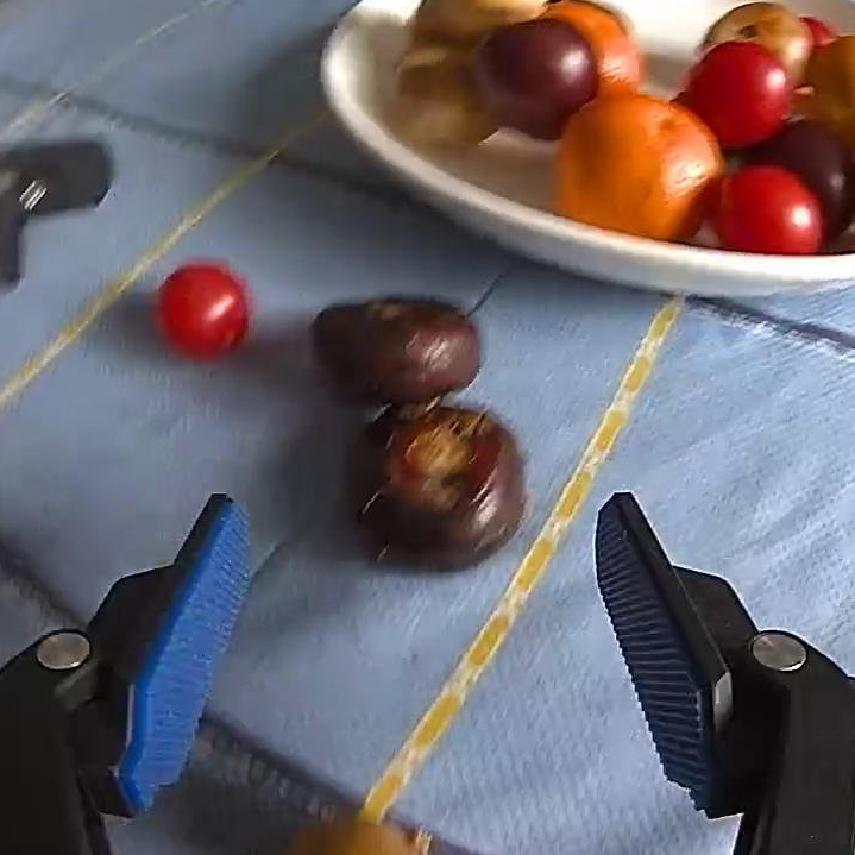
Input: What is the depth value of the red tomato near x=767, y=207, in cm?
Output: Approx. 17.1 centimetres
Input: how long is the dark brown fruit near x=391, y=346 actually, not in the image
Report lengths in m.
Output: Approx. 0.038 metres
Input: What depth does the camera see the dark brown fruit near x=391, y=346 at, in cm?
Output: Approx. 16.4 centimetres
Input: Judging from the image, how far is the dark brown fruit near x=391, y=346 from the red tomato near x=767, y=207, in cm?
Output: Approx. 10.1 centimetres
